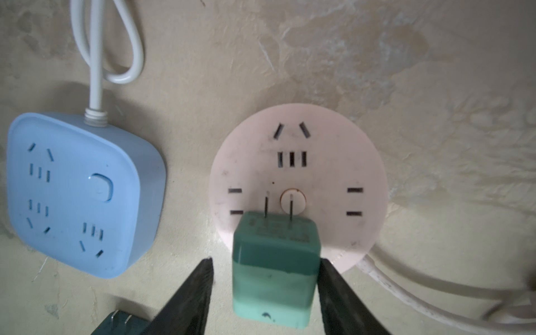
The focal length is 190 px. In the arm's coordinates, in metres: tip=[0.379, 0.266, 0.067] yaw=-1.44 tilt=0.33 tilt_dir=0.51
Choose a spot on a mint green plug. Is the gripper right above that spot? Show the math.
Mint green plug: pixel (276, 244)
Going straight down, the gripper lands at: (274, 227)
Gap right in the image ≈ 0.005 m
Gap up in the image ≈ 0.018 m (as if seen from straight overhead; perspective puts the point's pixel below the landing spot)
Image right, in the arm's axes = (cos(yaw), sin(yaw)) = (cos(-1.44), sin(-1.44)) = (0.130, -0.991)
Image up, in the arm's axes = (-sin(yaw), cos(yaw)) = (0.991, 0.130)
Move = gap right × image right + gap up × image up = 0.005 × (0.130, -0.991) + 0.018 × (0.991, 0.130) = (0.018, -0.003) m
New position = tip + move = (0.379, 0.266) + (0.018, -0.003) = (0.397, 0.263) m
Distance to move = √(0.018² + (-0.003)²) = 0.018 m
Lined up (within 0.02 m)? 0.018 < 0.02, so yes
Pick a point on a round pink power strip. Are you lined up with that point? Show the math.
Round pink power strip: pixel (296, 145)
Going straight down, the gripper lands at: (274, 227)
Gap right in the image ≈ 0.014 m
Gap up in the image ≈ 0.059 m
Image right, in the arm's axes = (cos(yaw), sin(yaw)) = (cos(-1.44), sin(-1.44)) = (0.130, -0.991)
Image up, in the arm's axes = (-sin(yaw), cos(yaw)) = (0.991, 0.130)
Move = gap right × image right + gap up × image up = 0.014 × (0.130, -0.991) + 0.059 × (0.991, 0.130) = (0.060, -0.006) m
New position = tip + move = (0.379, 0.266) + (0.060, -0.006) = (0.439, 0.260) m
Distance to move = √(0.060² + (-0.006)²) = 0.060 m
Lined up (within 0.02 m)? 0.060 ≥ 0.02, so no
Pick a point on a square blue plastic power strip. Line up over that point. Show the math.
Square blue plastic power strip: pixel (86, 176)
Going straight down, the gripper lands at: (274, 227)
Gap right in the image ≈ -0.117 m
Gap up in the image ≈ 0.040 m
Image right, in the arm's axes = (cos(yaw), sin(yaw)) = (cos(-1.44), sin(-1.44)) = (0.130, -0.991)
Image up, in the arm's axes = (-sin(yaw), cos(yaw)) = (0.991, 0.130)
Move = gap right × image right + gap up × image up = -0.117 × (0.130, -0.991) + 0.040 × (0.991, 0.130) = (0.024, 0.121) m
New position = tip + move = (0.379, 0.266) + (0.024, 0.121) = (0.403, 0.387) m
Distance to move = √(0.024² + 0.121²) = 0.123 m
Already lined up (within 0.02 m)? 0.123 ≥ 0.02, so no
